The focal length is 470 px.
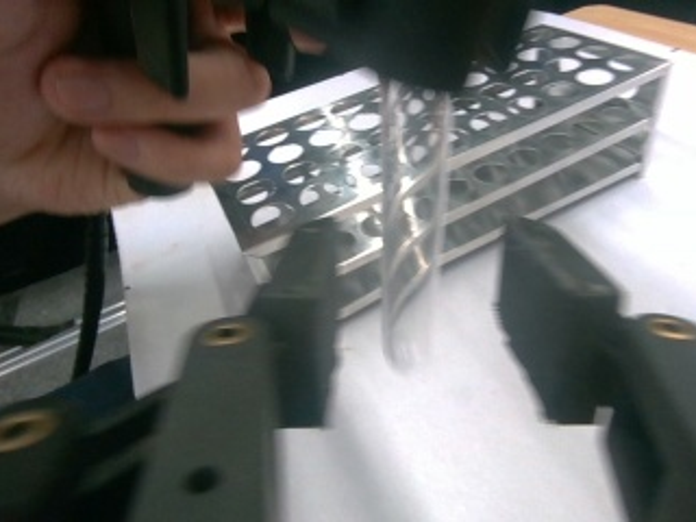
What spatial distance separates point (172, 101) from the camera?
152mm

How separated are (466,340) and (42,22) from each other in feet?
0.648

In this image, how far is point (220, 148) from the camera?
171 mm

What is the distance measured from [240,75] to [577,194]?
205 millimetres

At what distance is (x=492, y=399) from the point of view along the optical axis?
0.664ft

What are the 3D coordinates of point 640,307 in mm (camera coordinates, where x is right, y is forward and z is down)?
(141, 217, 23)

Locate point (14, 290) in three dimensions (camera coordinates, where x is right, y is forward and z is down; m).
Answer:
(-0.960, 1.442, 0.085)

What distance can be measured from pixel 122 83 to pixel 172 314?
0.555ft

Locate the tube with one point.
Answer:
(412, 205)

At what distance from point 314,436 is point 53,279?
1586 millimetres

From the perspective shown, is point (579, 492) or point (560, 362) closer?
point (560, 362)

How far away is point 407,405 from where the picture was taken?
0.689ft

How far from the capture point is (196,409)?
60 millimetres

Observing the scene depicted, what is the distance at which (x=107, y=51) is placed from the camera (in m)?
0.153

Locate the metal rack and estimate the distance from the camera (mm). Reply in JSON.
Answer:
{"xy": [533, 120], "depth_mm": 223}

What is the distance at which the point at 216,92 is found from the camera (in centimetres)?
15.7

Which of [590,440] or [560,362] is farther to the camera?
[590,440]

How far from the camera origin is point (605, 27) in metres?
0.490
